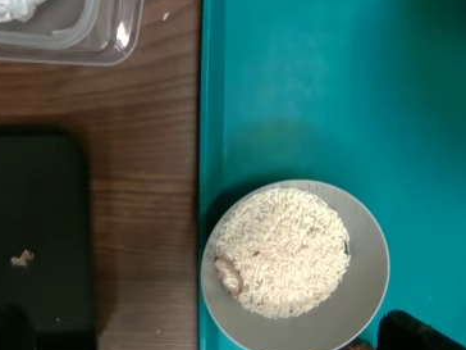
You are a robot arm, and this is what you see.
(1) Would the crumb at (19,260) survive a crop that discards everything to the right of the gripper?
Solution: yes
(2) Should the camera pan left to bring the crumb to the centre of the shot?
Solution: yes
